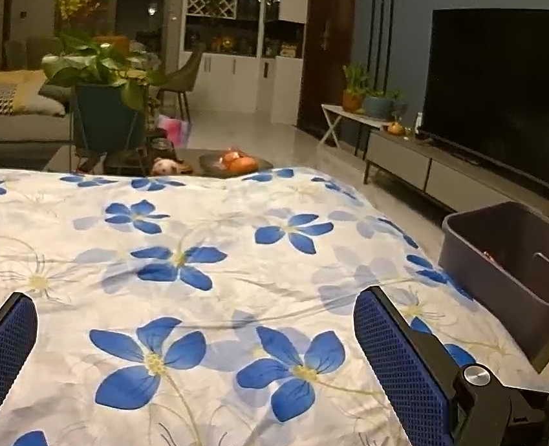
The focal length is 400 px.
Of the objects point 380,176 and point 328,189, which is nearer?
point 328,189

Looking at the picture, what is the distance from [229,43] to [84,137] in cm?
470.9

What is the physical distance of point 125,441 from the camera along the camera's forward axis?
0.592ft

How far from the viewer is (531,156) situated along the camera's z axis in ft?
5.487

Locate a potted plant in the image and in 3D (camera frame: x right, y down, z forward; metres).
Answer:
(103, 97), at (-0.356, -0.263, 0.744)

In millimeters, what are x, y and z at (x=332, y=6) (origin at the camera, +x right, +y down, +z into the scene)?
(729, -2345, 3862)

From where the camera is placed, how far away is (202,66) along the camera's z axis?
492.6cm

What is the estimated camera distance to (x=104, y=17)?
14.305 ft

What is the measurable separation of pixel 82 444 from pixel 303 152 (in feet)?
10.993

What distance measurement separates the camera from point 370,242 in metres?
0.405

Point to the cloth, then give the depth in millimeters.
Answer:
[136, 293], 288 millimeters

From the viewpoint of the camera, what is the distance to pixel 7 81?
192.6 centimetres

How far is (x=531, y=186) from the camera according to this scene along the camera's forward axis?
1.752 meters

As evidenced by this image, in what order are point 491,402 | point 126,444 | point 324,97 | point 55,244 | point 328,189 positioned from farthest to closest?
point 324,97 → point 328,189 → point 55,244 → point 126,444 → point 491,402

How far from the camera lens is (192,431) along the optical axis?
7.78 inches

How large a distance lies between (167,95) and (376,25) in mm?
2386

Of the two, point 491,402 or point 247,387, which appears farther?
point 247,387

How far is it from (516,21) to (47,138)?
2.432 m

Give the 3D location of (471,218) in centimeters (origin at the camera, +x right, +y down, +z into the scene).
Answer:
(30.7, 0.0, 55.6)
